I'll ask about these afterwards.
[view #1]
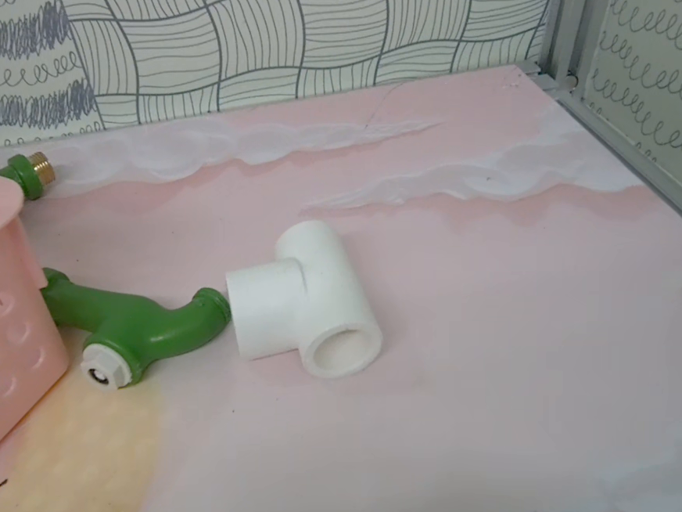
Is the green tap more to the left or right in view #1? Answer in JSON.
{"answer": "left"}

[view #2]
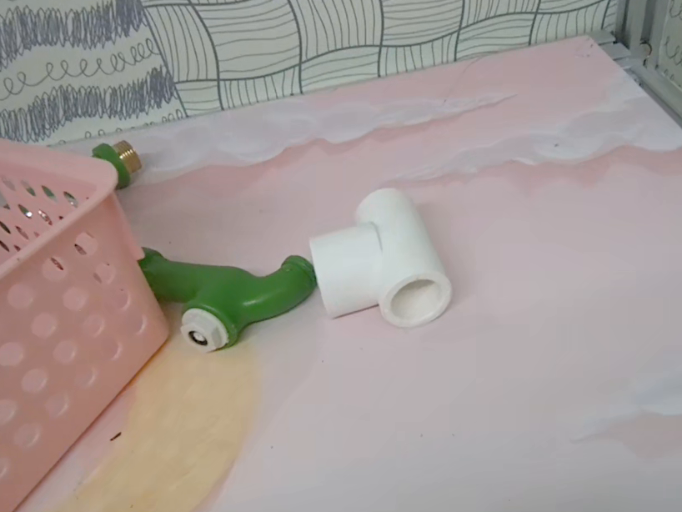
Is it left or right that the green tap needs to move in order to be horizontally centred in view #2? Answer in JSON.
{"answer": "right"}

